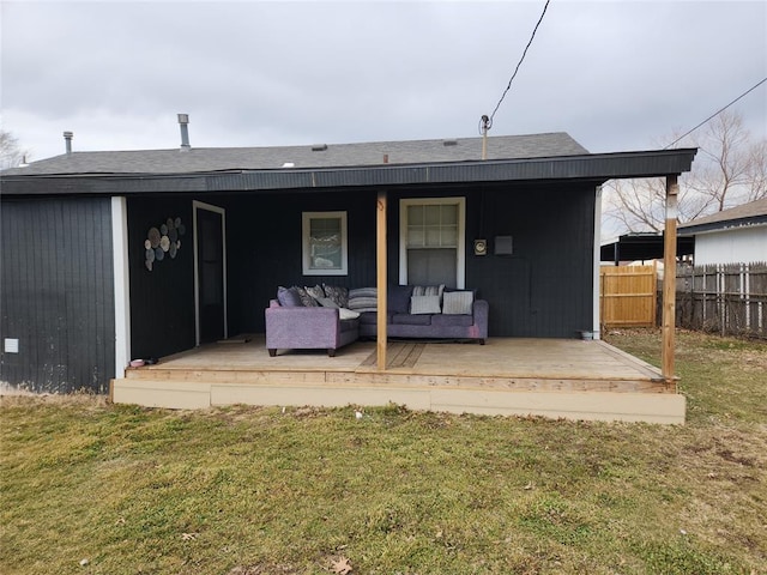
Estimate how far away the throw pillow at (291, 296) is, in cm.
488.3
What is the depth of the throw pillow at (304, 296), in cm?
534.4
